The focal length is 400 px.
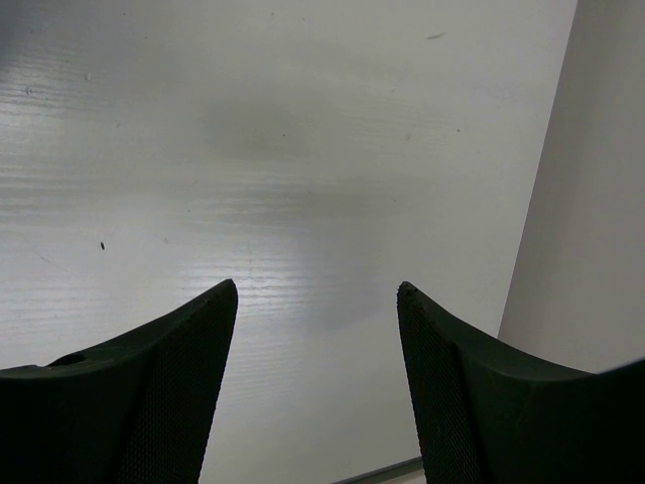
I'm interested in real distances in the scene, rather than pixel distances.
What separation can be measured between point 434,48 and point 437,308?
176 millimetres

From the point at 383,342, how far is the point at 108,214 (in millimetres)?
189

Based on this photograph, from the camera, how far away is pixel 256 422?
9.96 inches

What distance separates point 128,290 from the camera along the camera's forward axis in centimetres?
19.7

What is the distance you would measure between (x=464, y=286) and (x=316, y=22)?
204 mm

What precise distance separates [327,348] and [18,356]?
16.4cm

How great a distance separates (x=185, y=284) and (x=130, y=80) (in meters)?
0.101

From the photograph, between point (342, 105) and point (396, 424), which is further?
point (396, 424)

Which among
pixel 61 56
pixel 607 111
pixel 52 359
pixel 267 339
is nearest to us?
pixel 61 56

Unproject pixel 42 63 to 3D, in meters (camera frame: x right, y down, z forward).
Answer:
(-0.117, -0.071, 0.158)

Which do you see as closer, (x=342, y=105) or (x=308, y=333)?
(x=342, y=105)

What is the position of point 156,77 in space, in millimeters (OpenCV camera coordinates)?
(-78, -73, 176)

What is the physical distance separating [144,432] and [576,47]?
13.14 inches

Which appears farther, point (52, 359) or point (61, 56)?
point (52, 359)

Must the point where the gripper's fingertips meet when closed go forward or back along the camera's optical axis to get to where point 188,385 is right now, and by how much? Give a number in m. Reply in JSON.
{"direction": "back", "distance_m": 0.047}

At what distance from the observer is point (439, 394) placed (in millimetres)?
90

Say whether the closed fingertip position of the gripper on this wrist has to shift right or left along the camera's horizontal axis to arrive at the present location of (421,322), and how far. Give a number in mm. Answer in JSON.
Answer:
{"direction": "right", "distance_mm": 31}

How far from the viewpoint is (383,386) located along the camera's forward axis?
0.291 m

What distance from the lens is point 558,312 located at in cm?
31.8

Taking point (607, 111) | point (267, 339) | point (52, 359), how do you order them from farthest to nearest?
point (607, 111)
point (267, 339)
point (52, 359)

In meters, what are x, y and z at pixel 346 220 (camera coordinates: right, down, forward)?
(0.009, -0.011, 0.237)

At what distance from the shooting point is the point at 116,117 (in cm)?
17.4

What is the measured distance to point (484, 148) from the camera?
0.870ft

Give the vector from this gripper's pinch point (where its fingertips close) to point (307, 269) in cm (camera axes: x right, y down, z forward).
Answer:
(-0.8, -0.1, 8.7)

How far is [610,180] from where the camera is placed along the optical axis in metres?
0.280

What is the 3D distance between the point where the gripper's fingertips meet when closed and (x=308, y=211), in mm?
84

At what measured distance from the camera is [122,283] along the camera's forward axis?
0.195 meters
